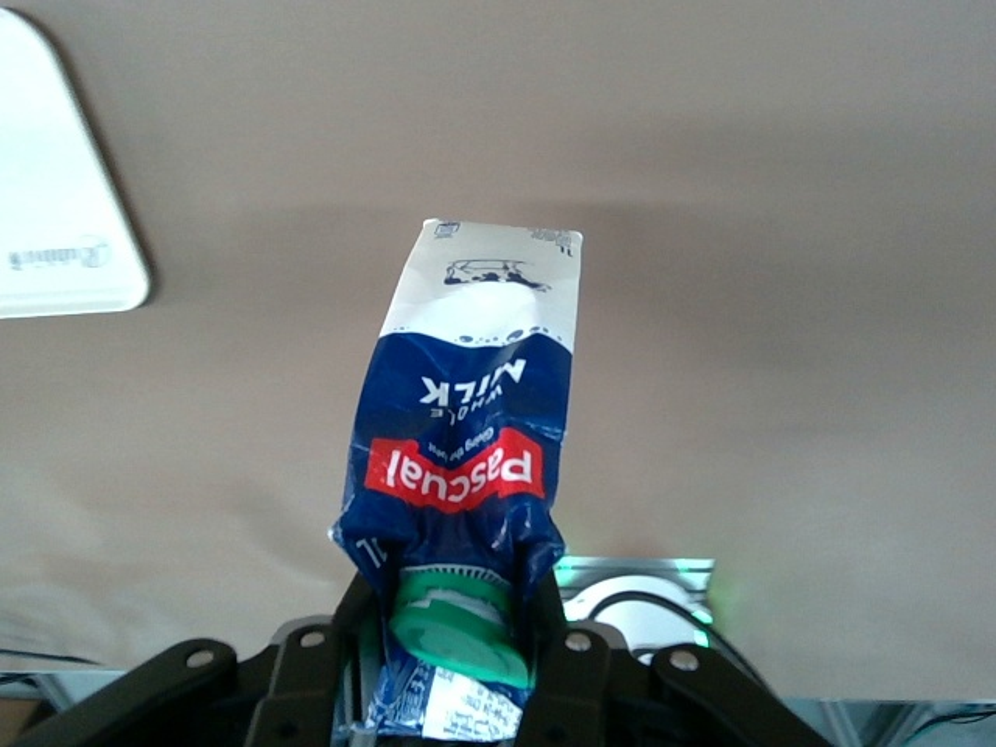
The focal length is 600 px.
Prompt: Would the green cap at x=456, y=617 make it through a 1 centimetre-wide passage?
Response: no

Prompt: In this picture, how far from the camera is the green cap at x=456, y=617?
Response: Maybe 12.9 centimetres.

